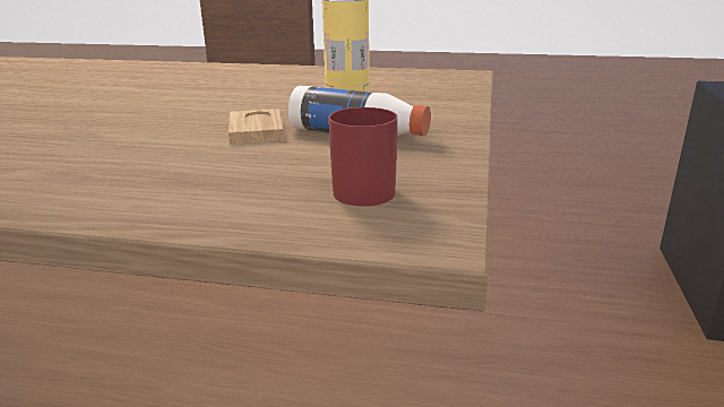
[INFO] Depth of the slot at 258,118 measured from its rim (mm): 3 millimetres
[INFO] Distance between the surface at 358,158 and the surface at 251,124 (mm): 229 millimetres
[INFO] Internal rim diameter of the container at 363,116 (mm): 52 millimetres
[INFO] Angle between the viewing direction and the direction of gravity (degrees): 65 degrees
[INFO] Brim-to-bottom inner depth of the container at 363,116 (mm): 59 millimetres
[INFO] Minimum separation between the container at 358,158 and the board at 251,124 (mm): 137 millimetres
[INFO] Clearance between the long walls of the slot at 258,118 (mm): 28 millimetres
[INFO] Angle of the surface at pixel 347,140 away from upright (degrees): 0 degrees
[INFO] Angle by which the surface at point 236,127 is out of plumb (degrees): 89 degrees
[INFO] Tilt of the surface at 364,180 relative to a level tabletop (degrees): 88 degrees
